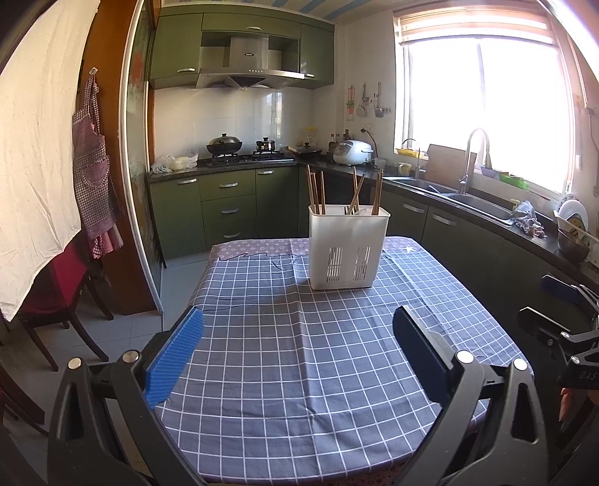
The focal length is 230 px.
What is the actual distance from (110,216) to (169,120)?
1.313m

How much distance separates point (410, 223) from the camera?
106.0cm

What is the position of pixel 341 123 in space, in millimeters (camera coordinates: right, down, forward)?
(436, -1214, 2050)

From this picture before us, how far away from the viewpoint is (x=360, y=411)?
22.1 centimetres

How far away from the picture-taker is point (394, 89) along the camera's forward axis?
1.440 metres

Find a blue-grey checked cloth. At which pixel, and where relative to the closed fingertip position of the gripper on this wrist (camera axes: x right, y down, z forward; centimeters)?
(300,355), offset (0.4, 12.6, 17.7)

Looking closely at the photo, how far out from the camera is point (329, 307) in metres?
0.407

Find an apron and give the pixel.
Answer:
[94,165]

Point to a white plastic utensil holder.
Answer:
[348, 249]

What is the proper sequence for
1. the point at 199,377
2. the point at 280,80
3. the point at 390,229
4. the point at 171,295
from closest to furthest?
the point at 199,377 → the point at 390,229 → the point at 171,295 → the point at 280,80

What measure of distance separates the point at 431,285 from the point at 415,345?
45.6 centimetres

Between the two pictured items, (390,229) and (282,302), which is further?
(390,229)

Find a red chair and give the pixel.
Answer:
(64, 295)

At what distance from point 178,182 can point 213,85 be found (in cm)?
107.3

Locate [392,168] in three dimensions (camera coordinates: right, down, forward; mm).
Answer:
(763, -619, 1671)

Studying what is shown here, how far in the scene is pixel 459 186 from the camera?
3.567 feet

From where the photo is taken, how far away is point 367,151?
174.3 cm

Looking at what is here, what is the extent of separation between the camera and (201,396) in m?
0.231

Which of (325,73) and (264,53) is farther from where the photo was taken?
(325,73)

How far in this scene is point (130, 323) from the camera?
115.4cm

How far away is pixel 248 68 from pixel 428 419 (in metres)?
2.356
